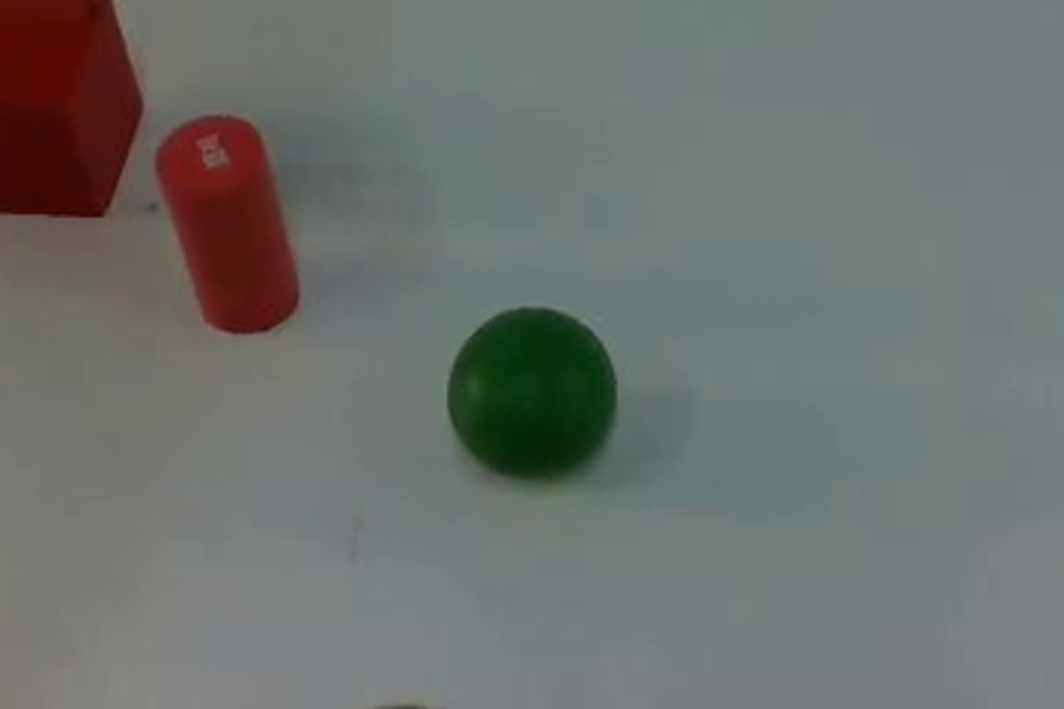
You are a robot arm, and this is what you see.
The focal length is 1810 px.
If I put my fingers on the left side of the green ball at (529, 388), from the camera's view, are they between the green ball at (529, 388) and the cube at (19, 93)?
yes
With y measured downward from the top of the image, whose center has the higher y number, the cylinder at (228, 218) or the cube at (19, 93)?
the cylinder
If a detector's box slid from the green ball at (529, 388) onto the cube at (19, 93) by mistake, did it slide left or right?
left
